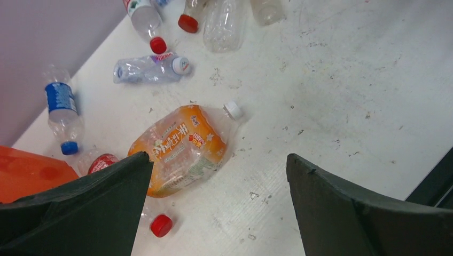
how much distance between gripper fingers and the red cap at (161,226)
Around 0.255 m
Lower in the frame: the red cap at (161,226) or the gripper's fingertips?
The red cap at (161,226)
